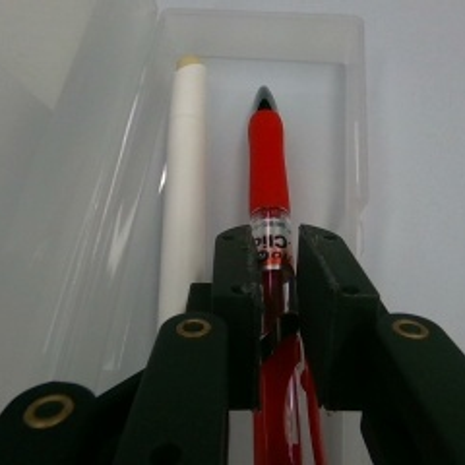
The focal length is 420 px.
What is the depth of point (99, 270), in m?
0.131
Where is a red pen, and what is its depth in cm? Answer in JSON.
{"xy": [285, 372], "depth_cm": 8.6}
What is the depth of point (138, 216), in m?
0.138
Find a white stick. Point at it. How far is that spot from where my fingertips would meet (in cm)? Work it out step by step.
Where the fingertips would meet: at (274, 260), depth: about 11.4 cm
White stick: at (183, 229), depth: about 12.4 cm
Ahead = object depth - fingertip depth = 12.4 - 11.4 = 1.0 cm
Right of the fingertips: about -2.6 cm
Down from the fingertips: about -0.8 cm
Total distance = sqrt(ahead^2 + right^2 + down^2) = sqrt(1.0^2 + (-2.6)^2 + (-0.8)^2) = 2.9 cm
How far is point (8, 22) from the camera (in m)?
0.184
